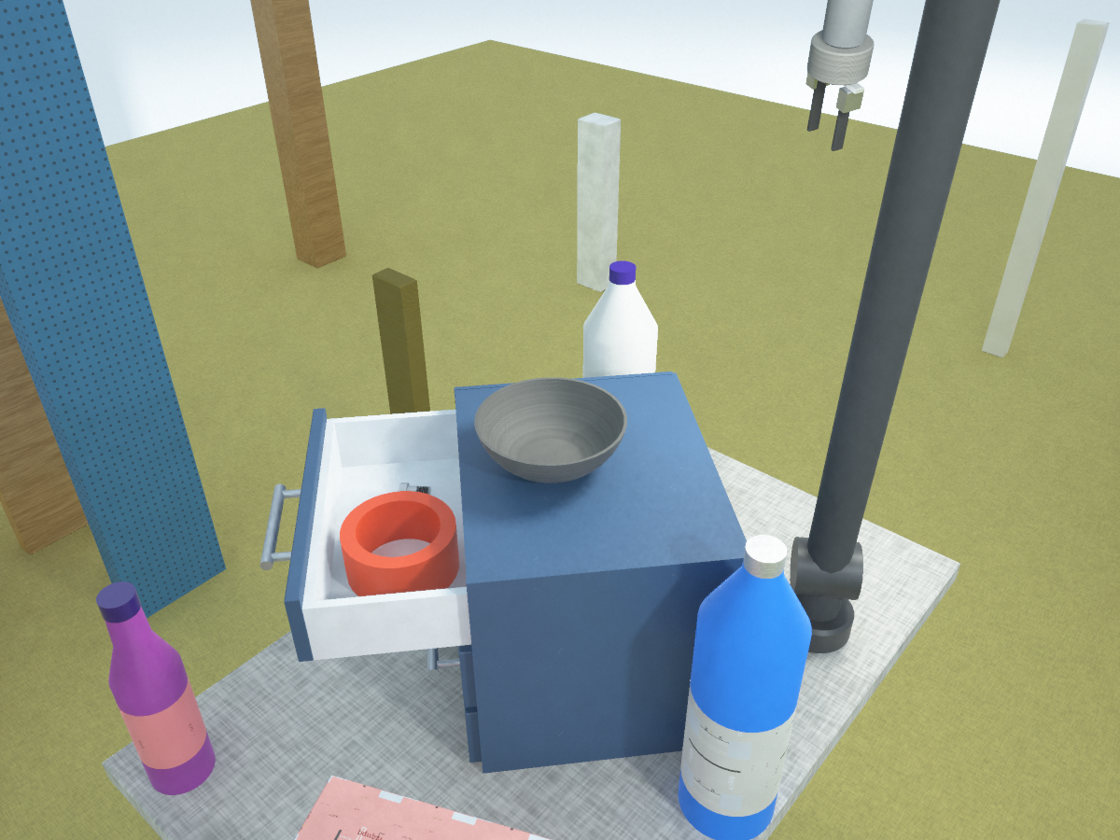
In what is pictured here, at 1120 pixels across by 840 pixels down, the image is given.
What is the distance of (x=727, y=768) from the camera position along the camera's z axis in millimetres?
781

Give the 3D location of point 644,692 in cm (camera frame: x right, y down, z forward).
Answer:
(7.6, 24.6, 85.9)

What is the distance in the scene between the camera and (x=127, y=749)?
922mm

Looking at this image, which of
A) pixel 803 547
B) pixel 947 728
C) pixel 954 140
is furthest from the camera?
pixel 947 728

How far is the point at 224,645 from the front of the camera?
7.056 feet

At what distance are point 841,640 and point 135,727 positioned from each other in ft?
2.270

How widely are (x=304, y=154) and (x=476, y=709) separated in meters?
3.009

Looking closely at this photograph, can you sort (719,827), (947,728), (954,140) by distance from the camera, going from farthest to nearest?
(947,728), (719,827), (954,140)

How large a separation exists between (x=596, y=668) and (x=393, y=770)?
9.16 inches

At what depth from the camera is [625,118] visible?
5.206m

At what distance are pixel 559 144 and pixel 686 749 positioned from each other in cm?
439.0

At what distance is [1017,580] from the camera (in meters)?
2.304

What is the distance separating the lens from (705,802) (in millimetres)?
821

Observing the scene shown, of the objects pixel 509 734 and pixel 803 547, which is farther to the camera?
pixel 803 547

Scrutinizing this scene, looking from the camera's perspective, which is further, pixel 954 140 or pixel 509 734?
pixel 509 734

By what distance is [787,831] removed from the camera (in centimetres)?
177.4

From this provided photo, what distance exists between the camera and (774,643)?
0.704m

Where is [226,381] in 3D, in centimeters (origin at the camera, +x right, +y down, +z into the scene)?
(-107.3, -12.5, 305.3)

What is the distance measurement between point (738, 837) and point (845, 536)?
0.296 m

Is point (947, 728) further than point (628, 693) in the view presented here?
Yes

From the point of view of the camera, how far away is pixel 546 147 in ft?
15.825

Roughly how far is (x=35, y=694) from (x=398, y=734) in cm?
149.6

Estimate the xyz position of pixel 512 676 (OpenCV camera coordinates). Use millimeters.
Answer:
(-41, 222, 824)
